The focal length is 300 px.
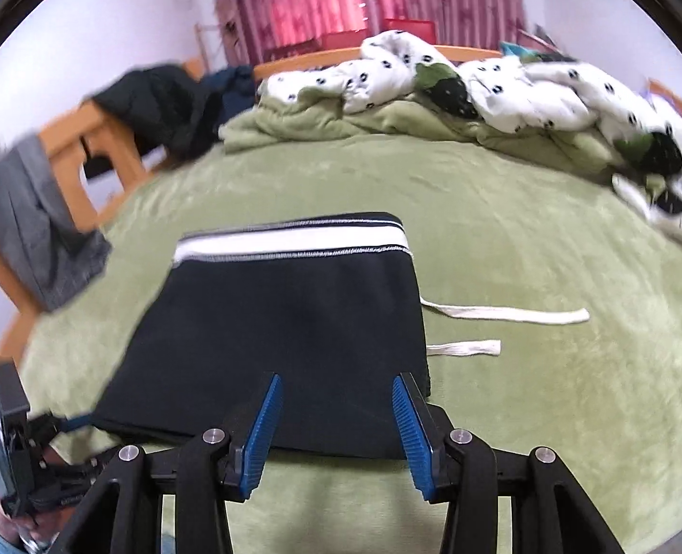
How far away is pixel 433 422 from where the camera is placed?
7.9 centimetres

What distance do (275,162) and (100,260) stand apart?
1.586ft

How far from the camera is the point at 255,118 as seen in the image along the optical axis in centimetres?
78.6

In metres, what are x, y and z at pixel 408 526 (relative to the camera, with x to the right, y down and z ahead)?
(0.051, 0.179, 0.151)

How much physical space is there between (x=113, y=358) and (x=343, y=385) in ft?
1.076

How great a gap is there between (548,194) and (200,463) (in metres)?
0.619

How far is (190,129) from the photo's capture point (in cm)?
80.4

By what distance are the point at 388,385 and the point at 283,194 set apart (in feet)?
1.435

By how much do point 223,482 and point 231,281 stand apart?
267 mm

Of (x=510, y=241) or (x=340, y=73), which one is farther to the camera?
(x=340, y=73)

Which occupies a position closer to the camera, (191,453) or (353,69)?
(191,453)

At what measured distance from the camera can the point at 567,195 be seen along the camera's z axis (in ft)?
1.450

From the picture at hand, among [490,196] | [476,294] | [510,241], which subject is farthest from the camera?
[490,196]

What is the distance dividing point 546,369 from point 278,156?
74.1 centimetres

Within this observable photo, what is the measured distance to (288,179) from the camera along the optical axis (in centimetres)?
59.0

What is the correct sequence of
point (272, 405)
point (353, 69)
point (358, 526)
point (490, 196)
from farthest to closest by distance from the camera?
1. point (353, 69)
2. point (490, 196)
3. point (358, 526)
4. point (272, 405)

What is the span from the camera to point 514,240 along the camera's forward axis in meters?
0.362

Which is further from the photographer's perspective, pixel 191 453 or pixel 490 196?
pixel 490 196

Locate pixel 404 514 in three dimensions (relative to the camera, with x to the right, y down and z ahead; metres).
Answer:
(0.048, 0.171, 0.159)

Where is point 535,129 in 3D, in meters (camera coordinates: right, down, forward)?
(0.454, -0.359, 0.517)

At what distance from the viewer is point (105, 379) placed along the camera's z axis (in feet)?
0.911

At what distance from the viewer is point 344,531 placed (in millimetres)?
155

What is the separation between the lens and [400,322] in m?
0.234
